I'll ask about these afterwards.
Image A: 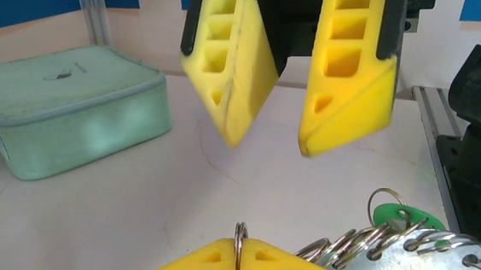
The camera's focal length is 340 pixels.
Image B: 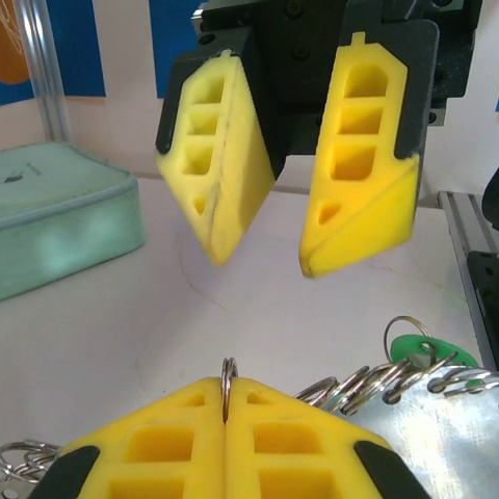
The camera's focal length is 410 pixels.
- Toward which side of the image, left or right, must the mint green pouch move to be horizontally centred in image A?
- right
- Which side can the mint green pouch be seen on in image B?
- left
